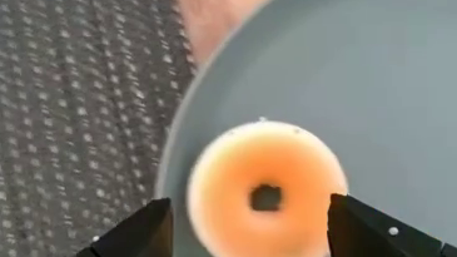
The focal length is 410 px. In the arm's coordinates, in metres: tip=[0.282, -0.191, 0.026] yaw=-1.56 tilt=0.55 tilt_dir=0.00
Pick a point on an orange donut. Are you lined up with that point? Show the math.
Orange donut: at (266, 177)
Where the gripper would land: (242, 208)
Error right in the picture ≈ 0.007 m
Error up in the picture ≈ 0.009 m
Picture right, in the arm's axes = (cos(yaw), sin(yaw)) = (cos(-1.56), sin(-1.56)) = (0.011, -1.000)
Picture up, in the arm's axes = (-sin(yaw), cos(yaw)) = (1.000, 0.011)
Move = error right × picture right + error up × picture up = 0.007 × (0.011, -1.000) + 0.009 × (1.000, 0.011) = (0.009, -0.007) m
Goal = tip + move = (0.282, -0.191) + (0.009, -0.007) = (0.291, -0.198) m
Distance to move = √(0.009² + (-0.007)²) = 0.011 m
Lined up (within 0.02 m)? 0.011 < 0.02, so yes
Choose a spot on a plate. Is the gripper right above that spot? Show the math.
Plate: at (425, 52)
Where the gripper would land: (242, 208)
Error right in the picture ≈ 0.071 m
Error up in the picture ≈ 0.057 m
Picture right, in the arm's axes = (cos(yaw), sin(yaw)) = (cos(-1.56), sin(-1.56)) = (0.011, -1.000)
Picture up, in the arm's axes = (-sin(yaw), cos(yaw)) = (1.000, 0.011)
Move = error right × picture right + error up × picture up = 0.071 × (0.011, -1.000) + 0.057 × (1.000, 0.011) = (0.058, -0.070) m
Goal = tip + move = (0.282, -0.191) + (0.058, -0.070) = (0.340, -0.261) m
Distance to move = √(0.058² + (-0.070)²) = 0.091 m
Lined up (within 0.02 m)? 0.091 ≥ 0.02, so no
